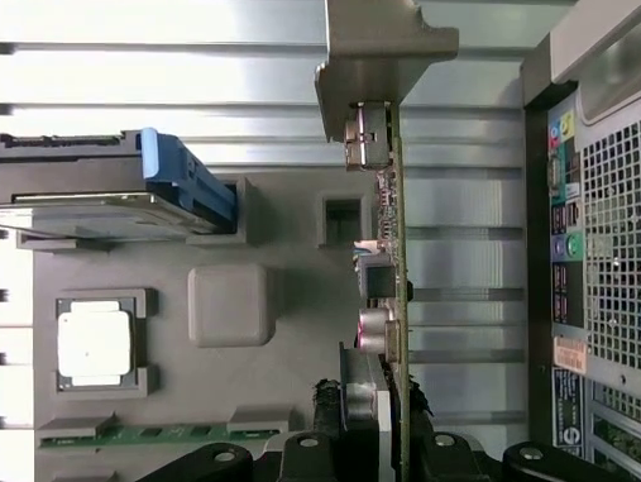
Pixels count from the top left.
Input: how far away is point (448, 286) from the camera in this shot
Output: 31.7 cm
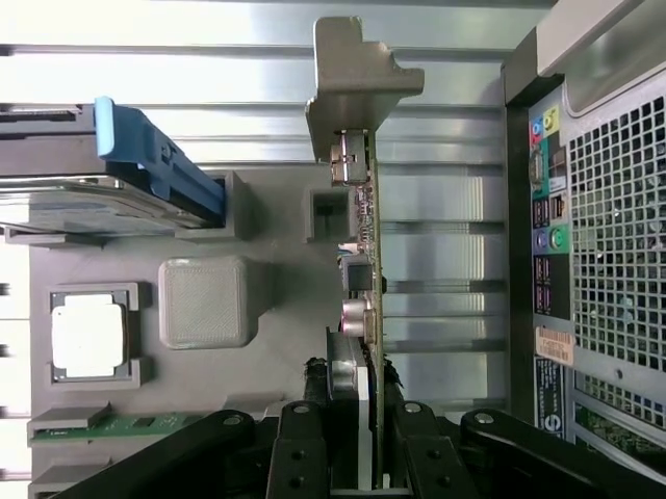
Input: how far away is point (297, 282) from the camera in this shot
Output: 26.7 cm
